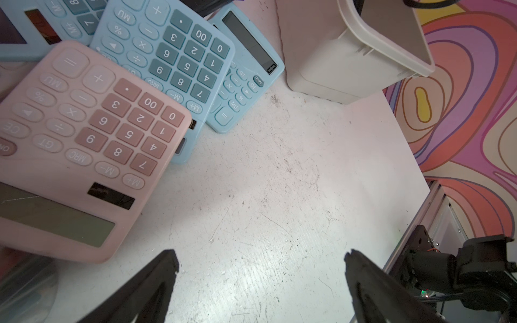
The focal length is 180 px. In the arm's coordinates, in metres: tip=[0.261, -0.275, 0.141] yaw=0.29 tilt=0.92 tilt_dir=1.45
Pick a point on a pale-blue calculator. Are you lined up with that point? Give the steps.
Pale-blue calculator: pixel (252, 73)
Going straight down, the gripper lands at: (205, 243)
Offset right in the picture: about 0.039 m
Offset up in the picture: about 0.216 m
Picture right, in the arm's axes = (cos(yaw), sin(yaw)) = (cos(0.29), sin(0.29)) = (0.958, 0.286)
Picture up, in the arm's axes = (-sin(yaw), cos(yaw)) = (-0.286, 0.958)
Move = offset right * picture right + offset up * picture up = 0.039 * (0.958, 0.286) + 0.216 * (-0.286, 0.958) = (-0.024, 0.218) m
New position = tip + move = (0.261, -0.275) + (-0.024, 0.218) = (0.237, -0.057) m
Distance to move = sqrt((-0.024)^2 + 0.218^2) = 0.219 m
Lined up (within 0.02 m)? 0.219 >= 0.02, so no
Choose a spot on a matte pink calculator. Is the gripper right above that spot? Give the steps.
Matte pink calculator: pixel (83, 140)
Going straight down, the gripper lands at: (205, 243)
Offset right in the picture: about -0.114 m
Offset up in the picture: about 0.079 m
Picture right, in the arm's axes = (cos(yaw), sin(yaw)) = (cos(0.29), sin(0.29)) = (0.958, 0.286)
Picture up, in the arm's axes = (-sin(yaw), cos(yaw)) = (-0.286, 0.958)
Move = offset right * picture right + offset up * picture up = -0.114 * (0.958, 0.286) + 0.079 * (-0.286, 0.958) = (-0.132, 0.043) m
New position = tip + move = (0.261, -0.275) + (-0.132, 0.043) = (0.129, -0.232) m
Distance to move = sqrt((-0.132)^2 + 0.043^2) = 0.139 m
Lined up (within 0.02 m)? 0.139 >= 0.02, so no
